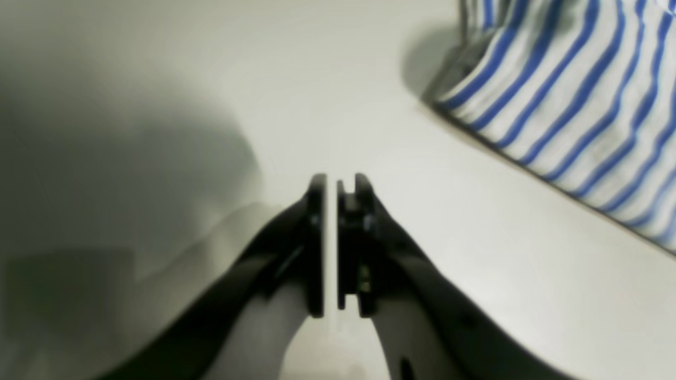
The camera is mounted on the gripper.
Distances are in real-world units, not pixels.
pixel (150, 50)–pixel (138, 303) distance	4.7 inches.
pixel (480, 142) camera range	7.0 inches.
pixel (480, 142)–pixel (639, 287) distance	4.8 inches.
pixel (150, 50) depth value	6.3 inches.
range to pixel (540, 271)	6.9 inches.
